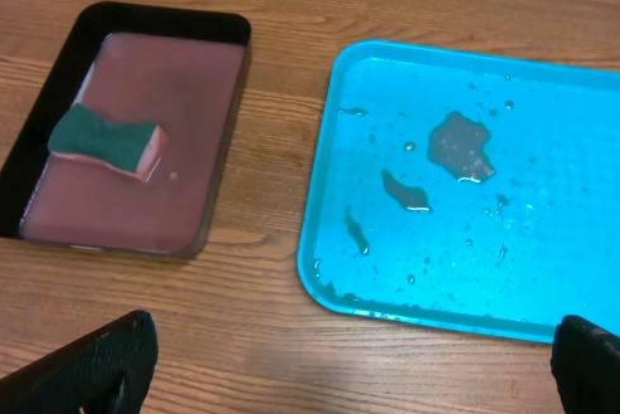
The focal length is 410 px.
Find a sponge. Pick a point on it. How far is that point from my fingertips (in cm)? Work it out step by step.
Where the fingertips would meet: at (350, 333), depth ≈ 9.5 cm
Sponge: at (117, 145), depth ≈ 37.7 cm
Forward = object depth − fingertip depth = 37.7 − 9.5 = 28.2 cm
Right of the fingertips ≈ -21.9 cm
Down from the fingertips ≈ -7.4 cm
Total distance = √(forward² + right² + down²) = √(28.2² + (-21.9)² + (-7.4)²) = 36.5 cm
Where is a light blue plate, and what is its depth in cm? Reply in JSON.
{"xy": [589, 235], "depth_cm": 39.4}
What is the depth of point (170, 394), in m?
0.325
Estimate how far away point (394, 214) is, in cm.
39.3
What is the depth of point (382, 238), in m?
0.382
